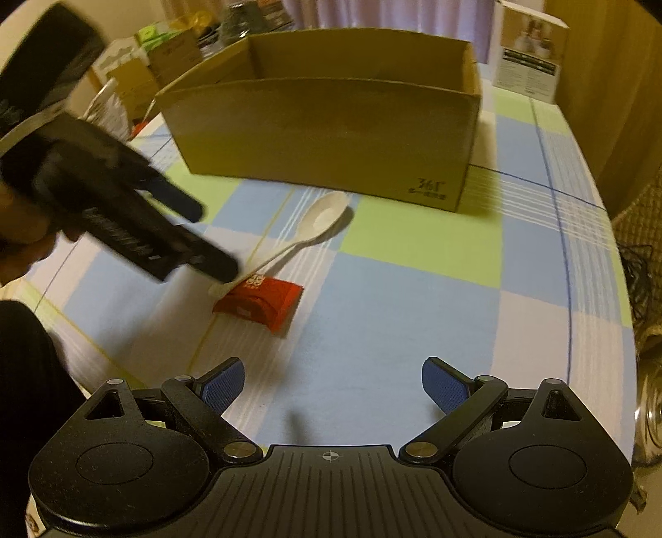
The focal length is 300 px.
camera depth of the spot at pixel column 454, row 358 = 8.1in.
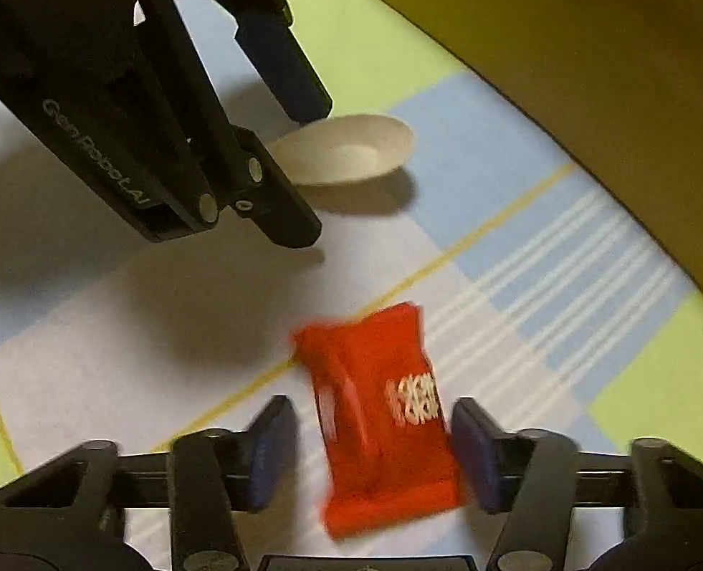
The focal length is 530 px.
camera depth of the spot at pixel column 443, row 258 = 7.4in.
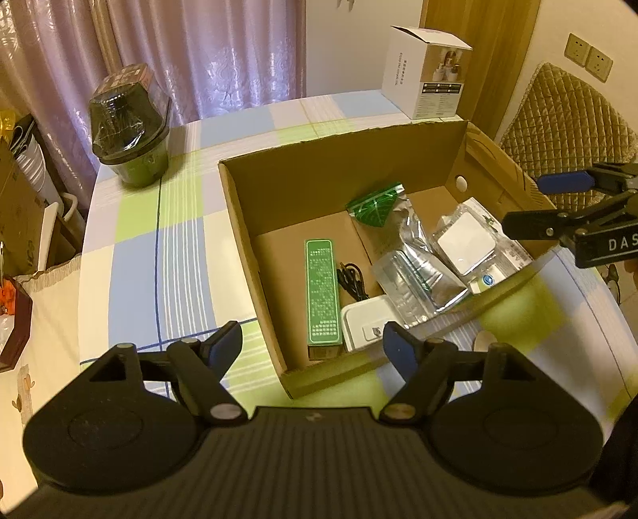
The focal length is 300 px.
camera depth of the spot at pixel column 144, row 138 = 13.9in.
